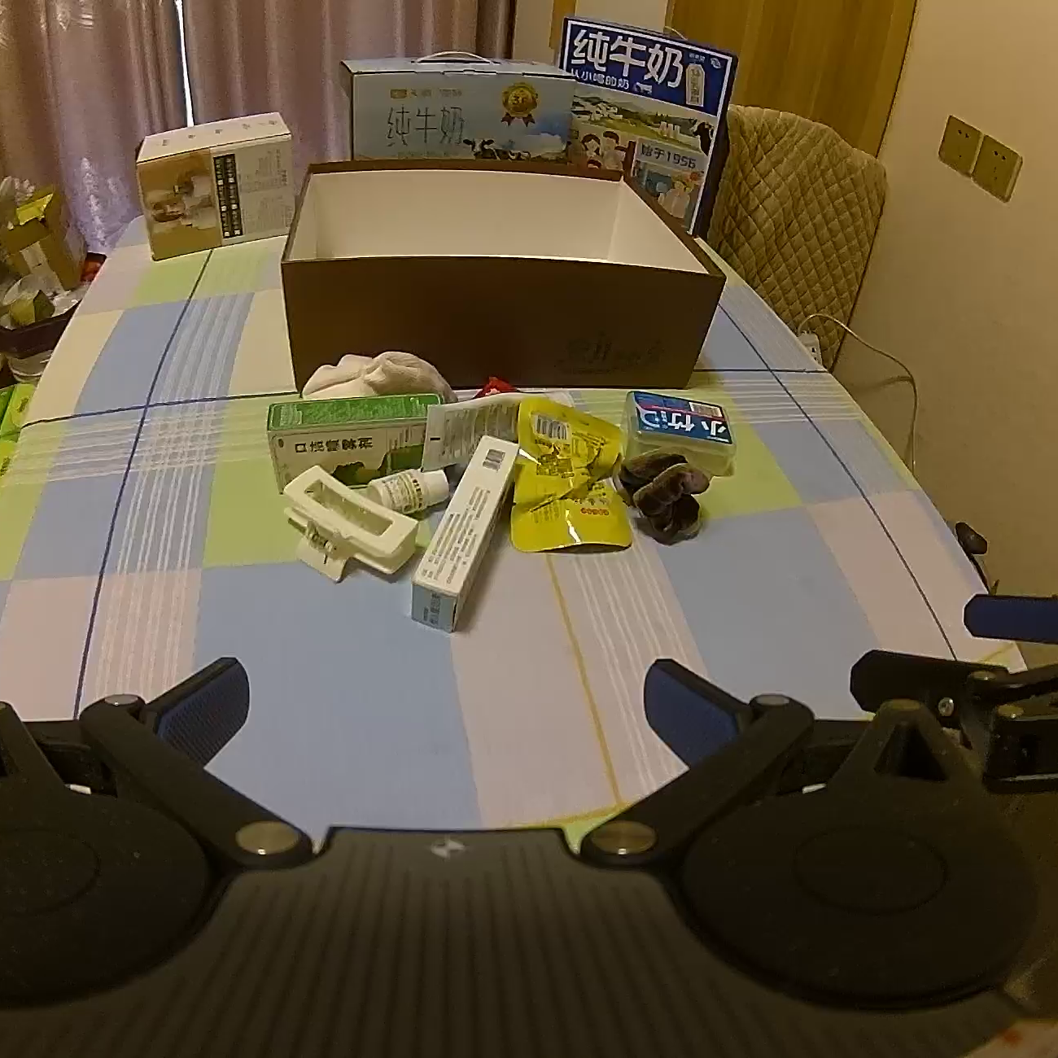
* **object width the long white carton near [467, 534]:** 1.2 in
* **real distance the flat sachet near [471, 424] to the brown box near [496, 325]:** 3.9 in
* **farther one between the yellow pouch and the long white carton near [467, 534]:** the yellow pouch
* **the green carton near [348, 439] z distance from camera:** 14.9 in
* **nearer item, the flat sachet vs the table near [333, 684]:** the table
* **foreground pick, the dark scrunchie vs the brown box:** the dark scrunchie
